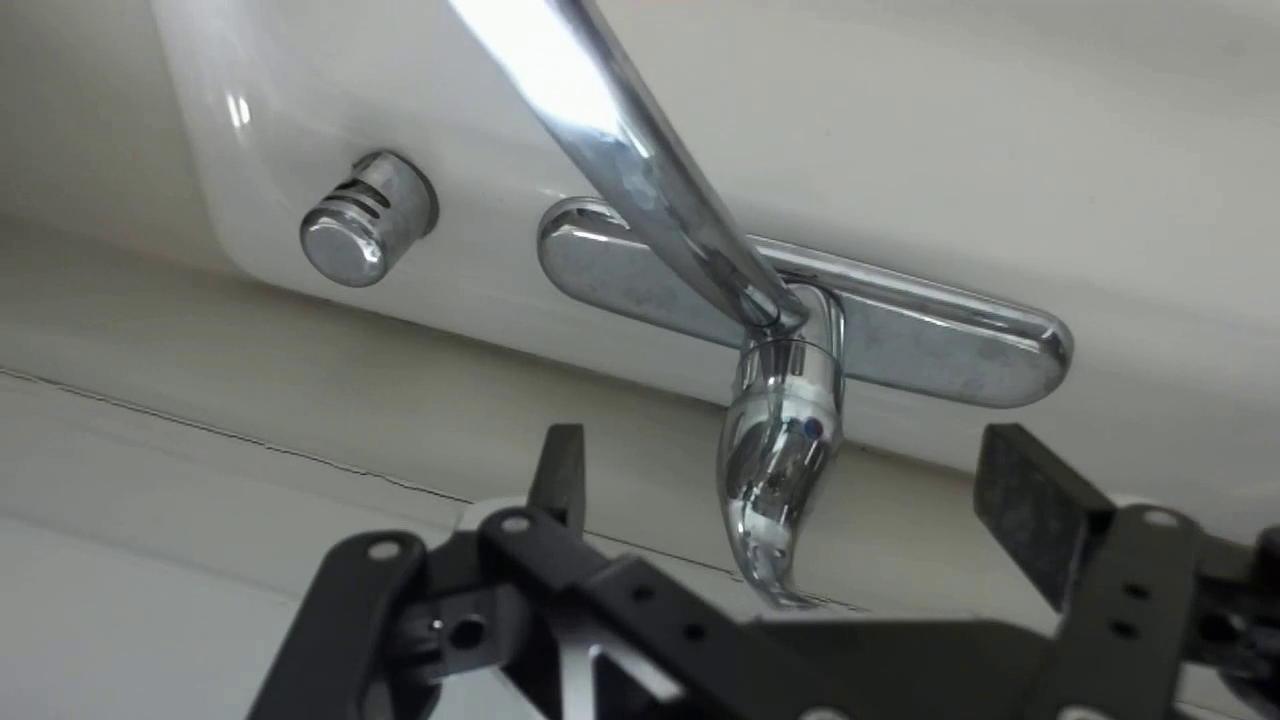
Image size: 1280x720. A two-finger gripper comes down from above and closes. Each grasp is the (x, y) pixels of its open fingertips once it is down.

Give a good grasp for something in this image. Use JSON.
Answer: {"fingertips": [[322, 165], [423, 268]]}

